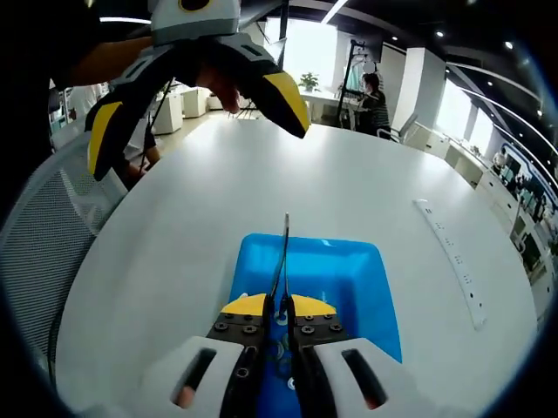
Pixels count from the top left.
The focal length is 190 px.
Given the spot at pixel (x=292, y=68) and the spot at pixel (x=371, y=281), the farther one from the lens is the spot at pixel (x=292, y=68).
The estimated depth of the spot at pixel (x=237, y=210) from the camera is 9.9 inches.
The direct distance between the spot at pixel (x=340, y=300) and the tweezers at (x=284, y=252) works out to 3.1 inches.
In this image, the depth of the tweezers at (x=284, y=252) is roughly 6.1 inches.
Measured point to point, the spot at pixel (x=313, y=74) and the spot at pixel (x=237, y=210) are 124.3 inches apart.
Between the spot at pixel (x=398, y=124) and the spot at pixel (x=371, y=281), the distance is 174.5 inches.
